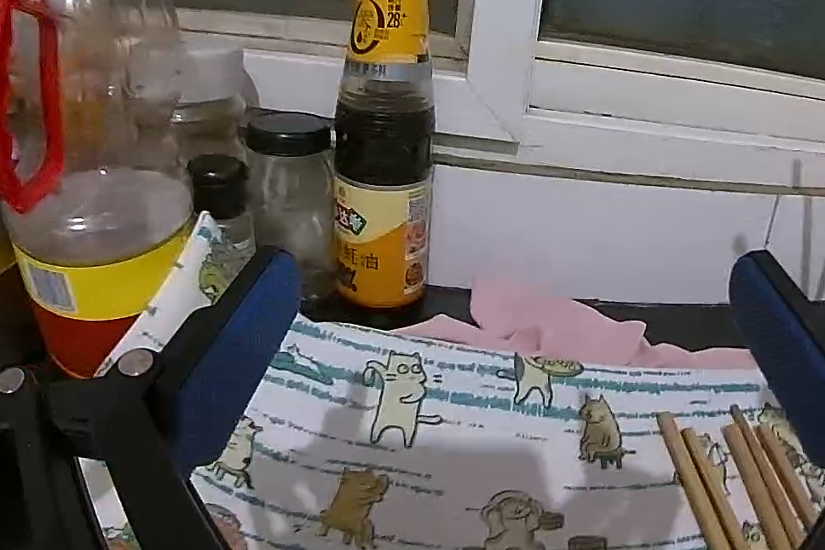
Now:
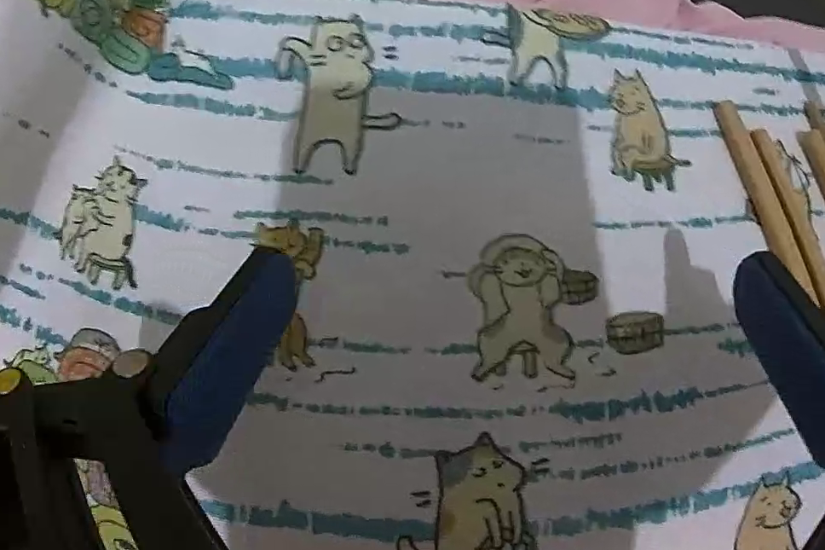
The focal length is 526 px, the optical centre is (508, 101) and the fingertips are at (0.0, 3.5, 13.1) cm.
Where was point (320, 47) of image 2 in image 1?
[392, 369]
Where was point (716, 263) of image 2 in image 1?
[647, 510]
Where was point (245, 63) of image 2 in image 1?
[342, 371]
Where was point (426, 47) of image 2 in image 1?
[461, 377]
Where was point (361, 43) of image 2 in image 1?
[419, 371]
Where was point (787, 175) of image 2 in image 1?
[709, 455]
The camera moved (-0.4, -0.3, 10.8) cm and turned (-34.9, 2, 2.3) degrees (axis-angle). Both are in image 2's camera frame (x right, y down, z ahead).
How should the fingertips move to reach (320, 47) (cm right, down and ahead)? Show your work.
Match in image 1: (392, 369)
Lens distortion: significant, but it mostly cancels in the depth
Without the rotation = (392, 369) rotated by (34.9, -2, -2.3) degrees = (389, 33)
Shift in x = 389 - 320 = 69 px
Pixels from centre = 389 - 508 = -119 px
Depth = (focal length · move right - pixels from centre · move ahead) / shift = (526 · (-0.4) - (-119) · 10.8) / 69 = (-210.4 - (-1285.2)) / 69 = 1074.8 / 69 = 15.6 cm
Right of the camera ≈ -5.9 cm
Down from the camera ≈ -1.7 cm
From the fingertips = (right, down, depth) - fingertips = (-5.9, -1.7, 15.6) - (0.0, 3.5, 13.1) = (-5.9, -5.2, 2.5) cm
Between the fingers? no
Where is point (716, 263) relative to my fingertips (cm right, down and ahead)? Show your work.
Match in image 1: (647, 510)
Lens distortion: too large to triangulate
Depth ≈ 15.0 cm
Right of the camera ≈ 6.5 cm
Down from the camera ≈ 5.1 cm
From the fingertips = (right, down, depth) - fingertips = (6.5, 5.1, 15.0) - (0.0, 3.5, 13.1) = (6.5, 1.6, 1.9) cm
Between the fingers? no
